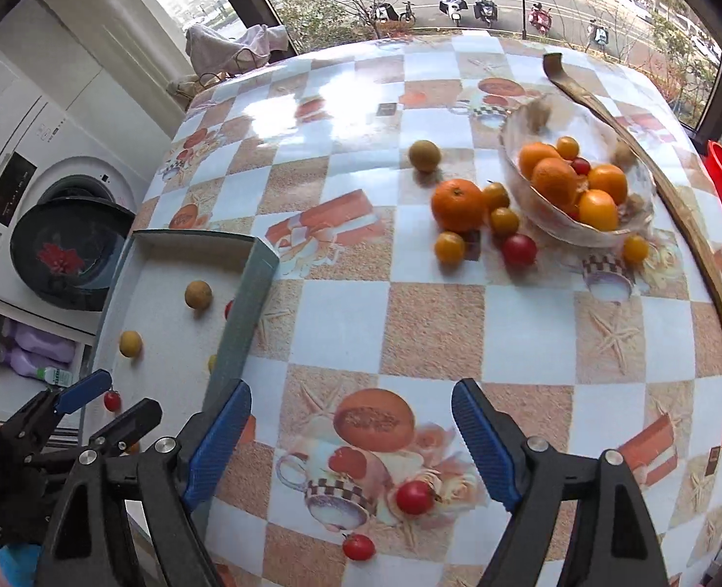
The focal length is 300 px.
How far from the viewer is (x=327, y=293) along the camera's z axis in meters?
0.218

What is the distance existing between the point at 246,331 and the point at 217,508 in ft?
0.514

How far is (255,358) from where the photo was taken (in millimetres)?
216

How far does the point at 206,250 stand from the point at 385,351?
0.193m

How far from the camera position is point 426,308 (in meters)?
0.195

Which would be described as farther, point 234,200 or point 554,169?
point 234,200

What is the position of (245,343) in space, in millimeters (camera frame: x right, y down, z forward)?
(-87, 37, 213)

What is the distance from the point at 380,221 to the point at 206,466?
20.0 centimetres

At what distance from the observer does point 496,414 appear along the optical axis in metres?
0.084

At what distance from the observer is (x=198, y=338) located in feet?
0.768

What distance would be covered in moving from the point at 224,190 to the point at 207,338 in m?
0.169

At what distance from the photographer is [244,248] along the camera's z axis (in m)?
0.231

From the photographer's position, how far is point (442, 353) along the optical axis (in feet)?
0.599

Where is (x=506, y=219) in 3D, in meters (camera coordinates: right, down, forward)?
(0.098, -0.050, 0.181)

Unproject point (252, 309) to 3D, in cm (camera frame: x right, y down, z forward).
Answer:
(-8.1, 1.2, 21.6)

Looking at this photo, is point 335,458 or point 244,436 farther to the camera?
point 244,436

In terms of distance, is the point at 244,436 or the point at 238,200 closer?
the point at 244,436

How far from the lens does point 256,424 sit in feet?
0.651

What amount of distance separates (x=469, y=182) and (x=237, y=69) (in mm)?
781

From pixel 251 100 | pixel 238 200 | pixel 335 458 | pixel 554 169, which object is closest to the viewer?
pixel 554 169

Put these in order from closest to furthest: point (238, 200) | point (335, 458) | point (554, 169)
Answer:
point (554, 169) → point (335, 458) → point (238, 200)

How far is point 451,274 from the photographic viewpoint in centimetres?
19.8

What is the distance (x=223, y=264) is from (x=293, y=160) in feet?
0.413
